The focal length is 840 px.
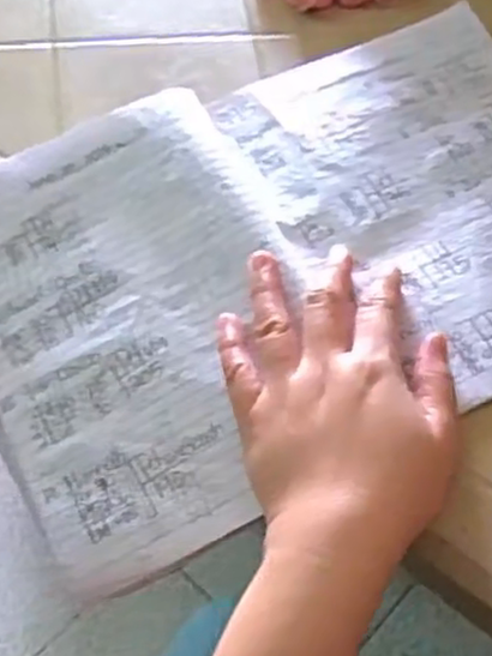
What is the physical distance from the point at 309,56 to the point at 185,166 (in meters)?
0.137

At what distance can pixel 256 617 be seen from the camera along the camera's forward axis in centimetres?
33.5

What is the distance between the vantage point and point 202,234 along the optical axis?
460mm

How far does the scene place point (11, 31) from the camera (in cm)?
59.9

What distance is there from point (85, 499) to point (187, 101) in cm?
23.7

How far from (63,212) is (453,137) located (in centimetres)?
22.4

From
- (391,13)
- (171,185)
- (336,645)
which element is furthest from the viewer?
(391,13)

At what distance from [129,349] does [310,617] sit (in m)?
0.175

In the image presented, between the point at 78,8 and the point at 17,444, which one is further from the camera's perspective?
the point at 78,8

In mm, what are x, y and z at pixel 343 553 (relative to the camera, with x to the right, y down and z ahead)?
(40, 93, 337)

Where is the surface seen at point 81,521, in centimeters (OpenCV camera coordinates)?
(-8.1, 9.5, 41.3)

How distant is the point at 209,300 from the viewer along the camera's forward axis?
17.43 inches

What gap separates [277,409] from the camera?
1.253ft

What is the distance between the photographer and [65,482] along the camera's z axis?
422 mm

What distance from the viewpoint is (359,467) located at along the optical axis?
350mm

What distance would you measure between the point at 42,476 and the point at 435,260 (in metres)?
0.232

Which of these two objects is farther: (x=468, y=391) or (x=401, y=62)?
(x=401, y=62)

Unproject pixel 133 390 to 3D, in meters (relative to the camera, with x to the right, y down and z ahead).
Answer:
(-0.056, 0.033, 0.432)

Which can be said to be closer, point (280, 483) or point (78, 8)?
point (280, 483)

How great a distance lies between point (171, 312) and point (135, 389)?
0.045m

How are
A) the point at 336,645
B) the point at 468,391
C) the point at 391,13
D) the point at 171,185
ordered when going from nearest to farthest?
the point at 336,645
the point at 468,391
the point at 171,185
the point at 391,13

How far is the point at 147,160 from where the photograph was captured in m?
0.484

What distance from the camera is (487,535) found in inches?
14.34
